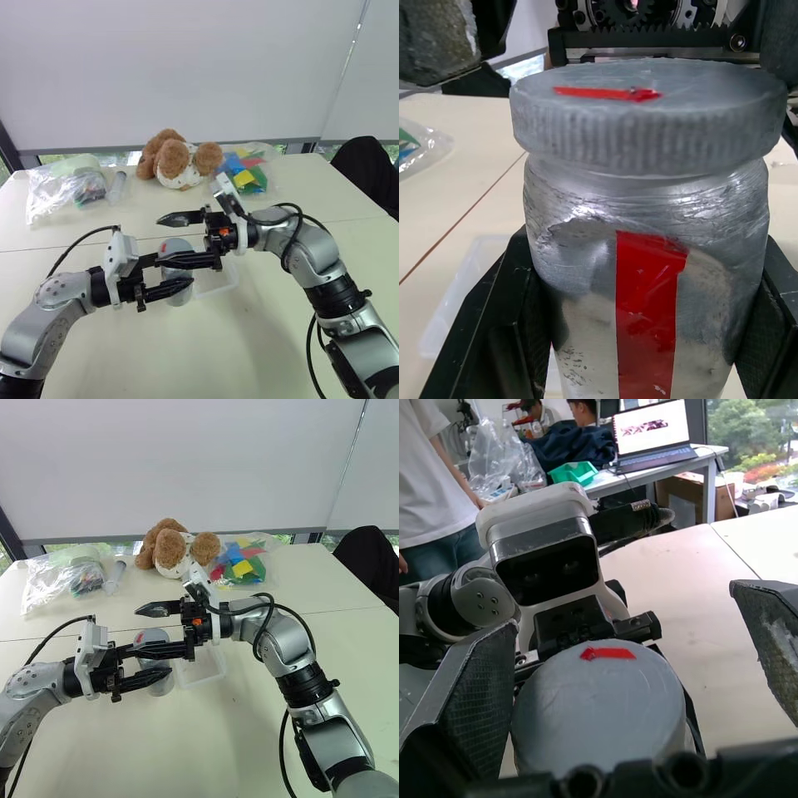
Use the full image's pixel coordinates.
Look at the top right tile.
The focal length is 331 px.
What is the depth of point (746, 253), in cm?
6.0
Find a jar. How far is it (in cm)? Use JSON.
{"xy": [647, 290], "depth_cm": 5.9}
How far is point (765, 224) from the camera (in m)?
0.064
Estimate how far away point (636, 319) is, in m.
0.062
